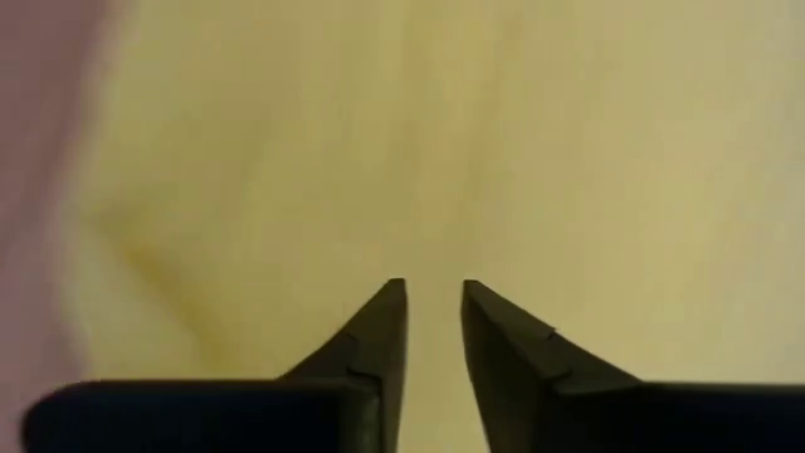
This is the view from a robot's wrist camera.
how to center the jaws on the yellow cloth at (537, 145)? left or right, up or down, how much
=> 4.0cm right, 3.3cm up
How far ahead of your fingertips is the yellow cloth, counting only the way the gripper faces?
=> 6.1cm
